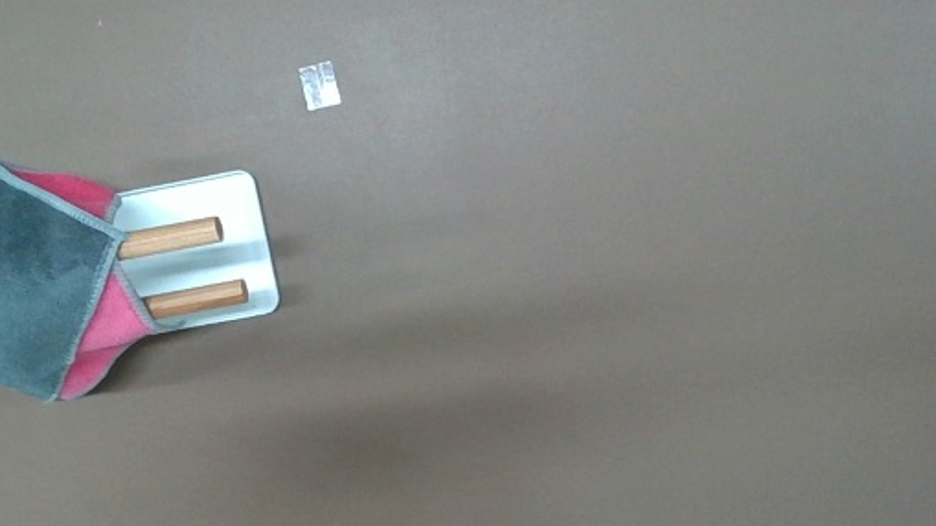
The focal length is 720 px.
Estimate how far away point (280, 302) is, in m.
0.530
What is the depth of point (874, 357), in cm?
53.0
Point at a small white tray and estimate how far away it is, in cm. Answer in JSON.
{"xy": [227, 195], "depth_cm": 51.6}
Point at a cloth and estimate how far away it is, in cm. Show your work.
Position in the image: (32, 306)
Opposite edges: (7, 385), (80, 176)
Apparent size = √((80 − 7)² + (385 − 176)²) = 221 px
Physical size ≈ 13.4 cm
Distance = focal length × physical size / apparent size = 720 × 13.4 / 221 = 43.7 cm
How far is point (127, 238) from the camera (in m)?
0.399
